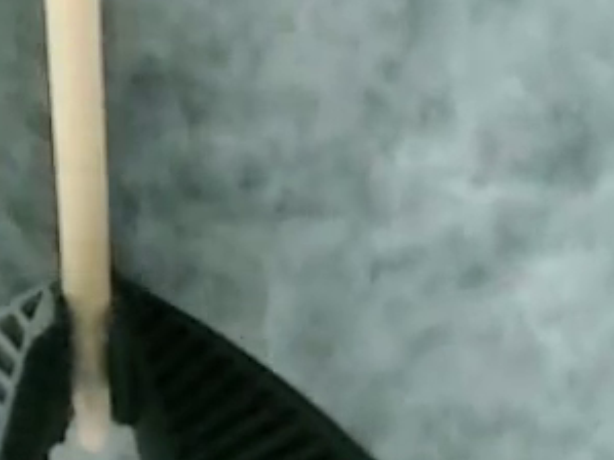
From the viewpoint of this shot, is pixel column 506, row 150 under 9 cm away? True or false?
false
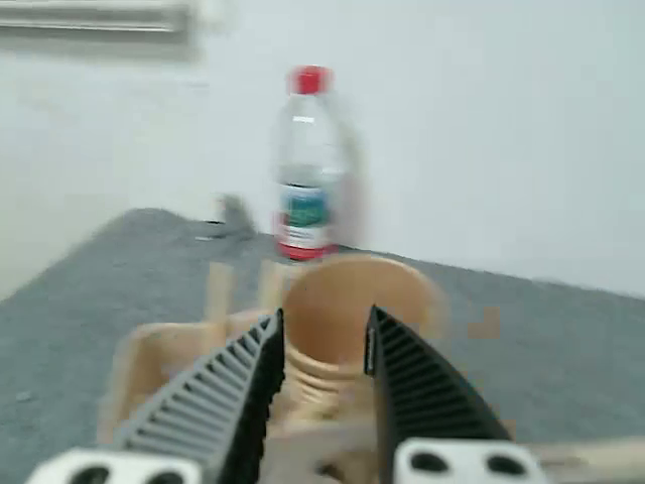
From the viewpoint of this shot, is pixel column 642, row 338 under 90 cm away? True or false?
true
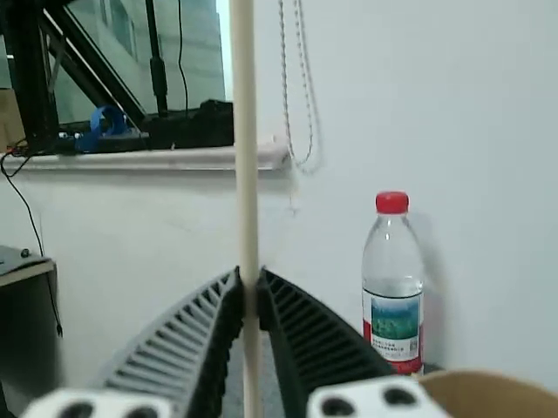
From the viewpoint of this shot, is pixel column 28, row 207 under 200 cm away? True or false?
true
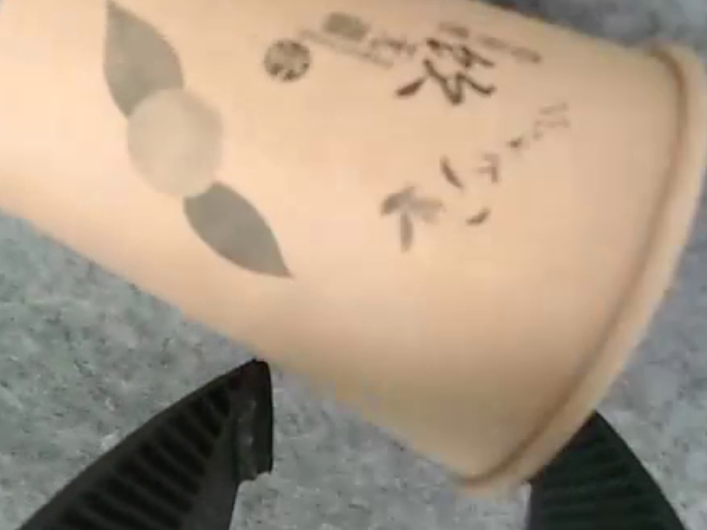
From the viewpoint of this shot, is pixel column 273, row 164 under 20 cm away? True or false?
true
